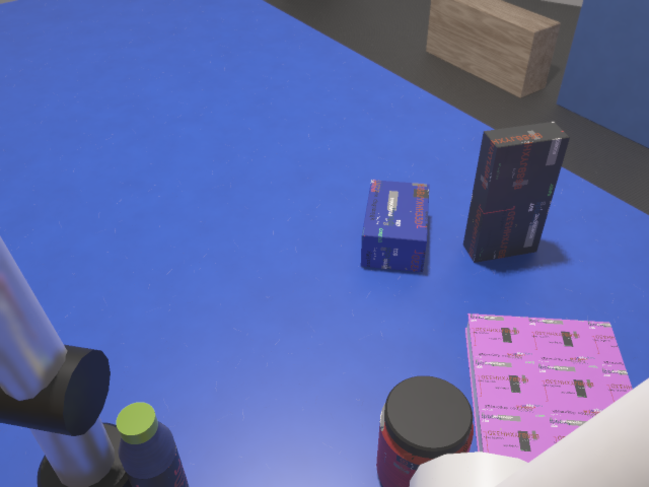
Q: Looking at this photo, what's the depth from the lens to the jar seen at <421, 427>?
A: around 50.6 cm
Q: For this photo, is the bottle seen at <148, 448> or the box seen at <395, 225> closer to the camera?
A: the bottle
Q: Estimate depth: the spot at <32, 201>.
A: around 91.5 cm
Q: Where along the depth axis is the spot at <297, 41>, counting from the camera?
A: around 135.0 cm
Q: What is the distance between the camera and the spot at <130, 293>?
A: around 76.6 cm
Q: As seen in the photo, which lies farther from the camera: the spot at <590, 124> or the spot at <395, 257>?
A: the spot at <590, 124>
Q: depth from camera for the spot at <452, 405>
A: around 52.1 cm
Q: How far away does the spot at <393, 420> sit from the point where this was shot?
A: around 51.1 cm
